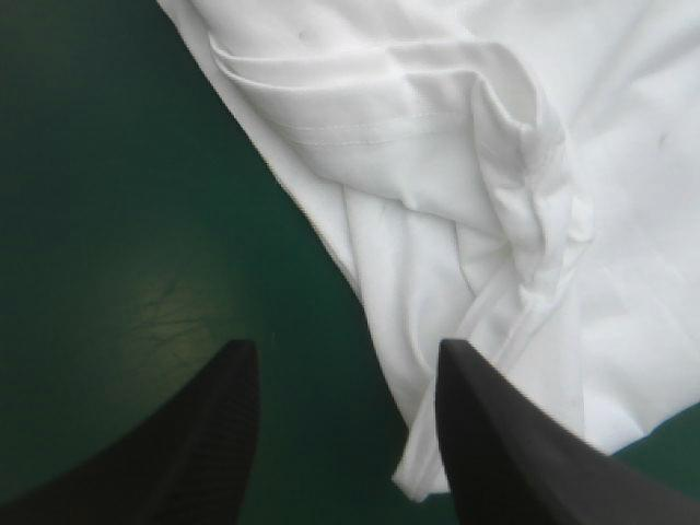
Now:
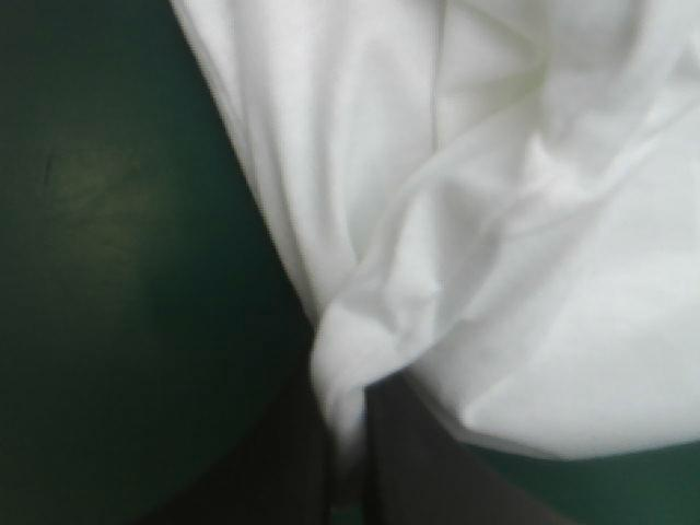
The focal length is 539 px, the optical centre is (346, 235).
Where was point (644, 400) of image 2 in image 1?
[621, 401]
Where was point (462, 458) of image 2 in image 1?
on the gripper
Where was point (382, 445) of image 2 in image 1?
on the gripper
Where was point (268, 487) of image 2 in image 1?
on the gripper
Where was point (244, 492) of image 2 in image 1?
on the gripper
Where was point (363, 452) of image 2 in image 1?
on the gripper
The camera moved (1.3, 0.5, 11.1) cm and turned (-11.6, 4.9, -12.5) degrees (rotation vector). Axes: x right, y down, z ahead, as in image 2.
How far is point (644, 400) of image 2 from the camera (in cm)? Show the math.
Match in image 1: (621, 401)
Lens distortion: small
Without the rotation = (621, 401) rotated by (11.6, -4.9, 12.5) degrees = (527, 330)
Shift in x = 527 − 644 = -117 px
Pixels from centre = 527 − 346 = 181 px
Depth = (focal length × move right − pixels from centre × move ahead) / shift = (539 × 1.3 − 181 × 11.1) / (-117) = (700.7 − 2009.1) / (-117) = -1308.4 / (-117) = 11.2 cm
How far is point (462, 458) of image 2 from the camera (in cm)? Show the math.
Match in image 1: it moves with the camera, so can't triangulate
Depth ≈ 7.3 cm
